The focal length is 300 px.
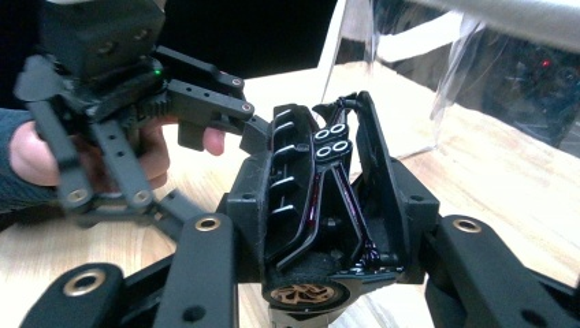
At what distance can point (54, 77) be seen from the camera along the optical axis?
13.6cm

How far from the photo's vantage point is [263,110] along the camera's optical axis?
44.1 cm

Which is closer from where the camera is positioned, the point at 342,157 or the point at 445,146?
the point at 342,157

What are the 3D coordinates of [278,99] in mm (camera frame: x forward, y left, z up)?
(470, 16, 104)

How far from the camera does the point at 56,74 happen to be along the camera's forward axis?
0.137 meters

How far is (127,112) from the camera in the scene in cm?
14.9

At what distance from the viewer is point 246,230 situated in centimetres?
7.2

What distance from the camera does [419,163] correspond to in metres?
0.343

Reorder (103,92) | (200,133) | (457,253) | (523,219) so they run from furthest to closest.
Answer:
(523,219) > (200,133) > (103,92) > (457,253)

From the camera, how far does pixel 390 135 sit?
38.9cm

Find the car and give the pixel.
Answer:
(322, 178)

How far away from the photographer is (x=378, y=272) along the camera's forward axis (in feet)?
0.245

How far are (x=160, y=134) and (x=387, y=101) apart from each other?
1.229ft

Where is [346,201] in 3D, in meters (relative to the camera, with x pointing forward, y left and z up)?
(0.079, -0.015, -0.010)

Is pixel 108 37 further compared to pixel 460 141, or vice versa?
pixel 460 141

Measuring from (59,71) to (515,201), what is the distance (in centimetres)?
37.7

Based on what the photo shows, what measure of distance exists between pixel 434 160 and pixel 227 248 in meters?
0.341

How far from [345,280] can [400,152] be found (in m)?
0.311
